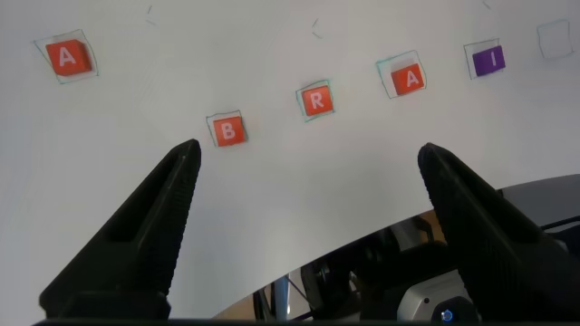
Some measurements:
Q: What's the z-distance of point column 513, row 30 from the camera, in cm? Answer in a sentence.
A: The z-distance from the camera to point column 513, row 30 is 38.3 cm.
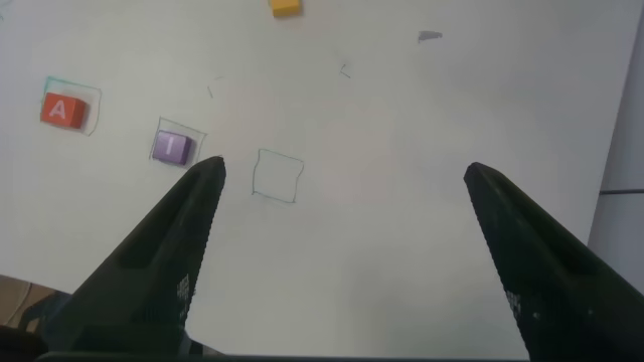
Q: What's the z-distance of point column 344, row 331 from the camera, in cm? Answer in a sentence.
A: The z-distance from the camera to point column 344, row 331 is 34.6 cm.
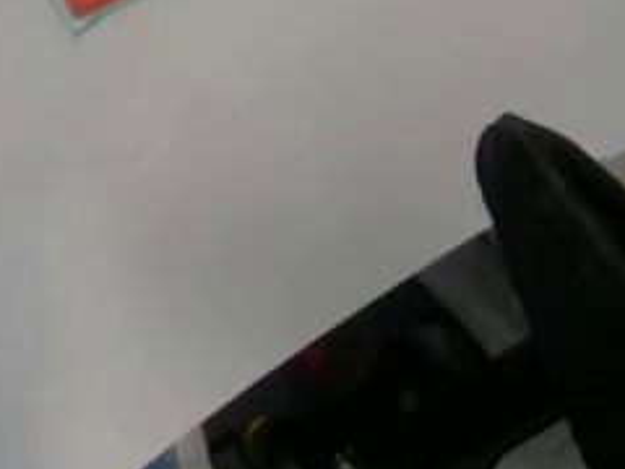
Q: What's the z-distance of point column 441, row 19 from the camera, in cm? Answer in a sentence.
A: The z-distance from the camera to point column 441, row 19 is 38.9 cm.
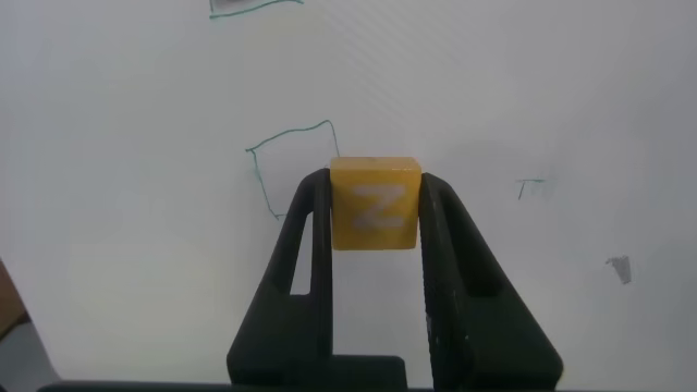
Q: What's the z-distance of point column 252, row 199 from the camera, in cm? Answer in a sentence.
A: The z-distance from the camera to point column 252, row 199 is 21.0 cm.
